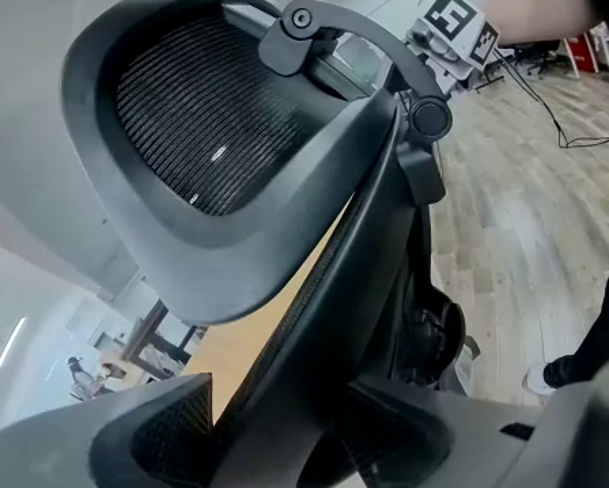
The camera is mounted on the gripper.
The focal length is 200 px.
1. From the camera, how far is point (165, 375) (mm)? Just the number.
812
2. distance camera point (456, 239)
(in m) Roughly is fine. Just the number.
1.27
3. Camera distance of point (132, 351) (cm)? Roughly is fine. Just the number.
71
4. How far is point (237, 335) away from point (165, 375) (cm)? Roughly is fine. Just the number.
62
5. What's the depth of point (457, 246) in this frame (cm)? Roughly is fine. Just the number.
122
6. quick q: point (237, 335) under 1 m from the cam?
yes
